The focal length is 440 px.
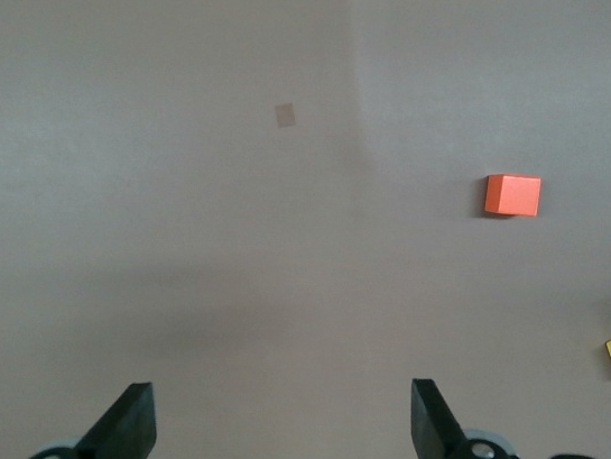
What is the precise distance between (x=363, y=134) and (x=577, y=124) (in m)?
0.285

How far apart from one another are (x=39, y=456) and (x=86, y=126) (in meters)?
0.568

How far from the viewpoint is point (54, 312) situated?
61.8cm

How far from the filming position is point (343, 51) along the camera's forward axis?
56.5cm

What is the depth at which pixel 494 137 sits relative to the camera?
571mm

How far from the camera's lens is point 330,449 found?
2.059ft

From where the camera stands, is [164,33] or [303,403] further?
[303,403]

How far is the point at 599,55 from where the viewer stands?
0.555 m

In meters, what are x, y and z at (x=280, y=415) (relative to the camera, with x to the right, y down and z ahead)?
(-0.035, 0.267, 0.624)

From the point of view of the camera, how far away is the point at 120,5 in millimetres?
567

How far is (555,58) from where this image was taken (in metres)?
0.557

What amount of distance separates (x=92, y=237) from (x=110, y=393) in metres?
0.227

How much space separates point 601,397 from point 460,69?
50.0 cm

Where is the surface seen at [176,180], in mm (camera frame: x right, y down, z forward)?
(-175, -67, 591)

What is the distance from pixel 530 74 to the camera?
560 mm

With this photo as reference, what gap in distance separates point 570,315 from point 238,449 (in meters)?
0.507

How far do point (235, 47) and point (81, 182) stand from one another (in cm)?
27.9

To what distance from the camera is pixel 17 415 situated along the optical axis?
63.8cm

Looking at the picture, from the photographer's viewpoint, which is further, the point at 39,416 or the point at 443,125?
the point at 39,416

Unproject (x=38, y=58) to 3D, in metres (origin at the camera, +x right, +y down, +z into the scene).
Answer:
(-0.357, -0.228, 0.579)
